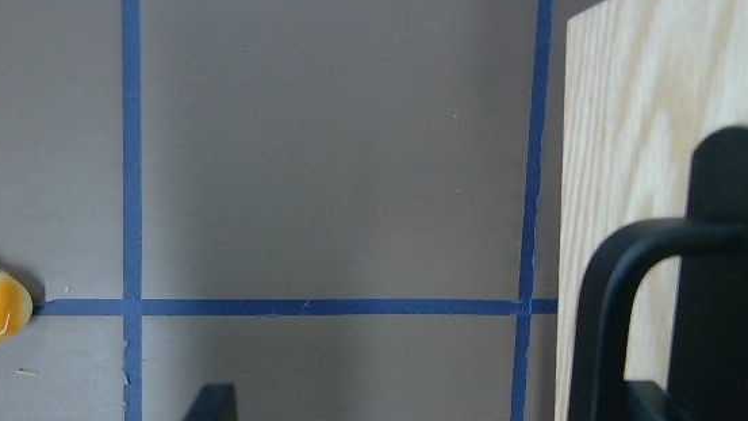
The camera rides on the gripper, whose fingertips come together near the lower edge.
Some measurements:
Fingertips: closer than 10 centimetres to the bar seen at (587,410)? (Y/N) -> Y
